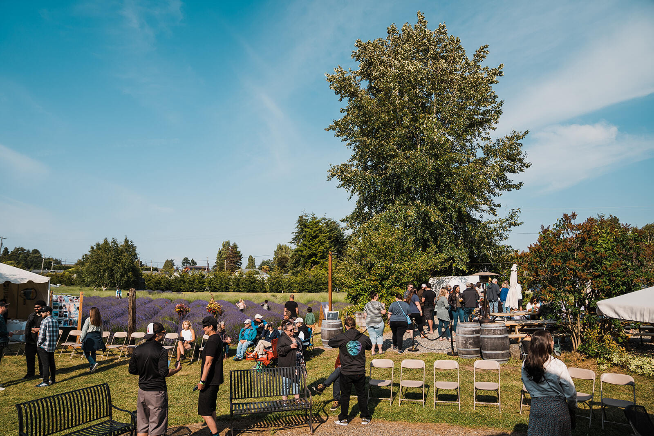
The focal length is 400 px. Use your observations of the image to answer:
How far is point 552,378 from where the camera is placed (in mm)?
3941

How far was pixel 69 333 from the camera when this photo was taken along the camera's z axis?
12.7m

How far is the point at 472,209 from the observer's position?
23.2 m

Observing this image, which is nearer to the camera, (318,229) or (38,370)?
(38,370)

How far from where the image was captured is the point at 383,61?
25.2 metres

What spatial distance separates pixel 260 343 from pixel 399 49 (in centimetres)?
2100

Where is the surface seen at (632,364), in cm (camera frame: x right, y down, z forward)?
(681, 327, 883)

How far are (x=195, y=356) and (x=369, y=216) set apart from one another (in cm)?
1494

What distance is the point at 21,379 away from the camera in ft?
31.8

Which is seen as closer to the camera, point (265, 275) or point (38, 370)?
point (38, 370)

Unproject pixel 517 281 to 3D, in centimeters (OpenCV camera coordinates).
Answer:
(666, 223, 1386)

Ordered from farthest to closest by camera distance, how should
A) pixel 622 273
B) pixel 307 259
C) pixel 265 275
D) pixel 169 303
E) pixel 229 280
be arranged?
pixel 265 275
pixel 307 259
pixel 229 280
pixel 169 303
pixel 622 273

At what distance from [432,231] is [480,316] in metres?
7.63

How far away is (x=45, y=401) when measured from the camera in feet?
16.8

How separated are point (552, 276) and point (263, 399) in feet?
26.4

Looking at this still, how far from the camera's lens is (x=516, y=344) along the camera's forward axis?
1083 centimetres

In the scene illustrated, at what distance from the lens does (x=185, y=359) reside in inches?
481

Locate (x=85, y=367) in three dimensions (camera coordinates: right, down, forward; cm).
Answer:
(-680, 421, 1114)

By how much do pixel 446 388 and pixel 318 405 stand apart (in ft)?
7.88

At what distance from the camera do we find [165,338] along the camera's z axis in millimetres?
12430

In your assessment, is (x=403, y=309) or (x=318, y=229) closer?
(x=403, y=309)

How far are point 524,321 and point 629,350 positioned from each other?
2.62m

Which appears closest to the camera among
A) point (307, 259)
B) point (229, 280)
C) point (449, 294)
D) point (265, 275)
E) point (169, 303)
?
point (449, 294)
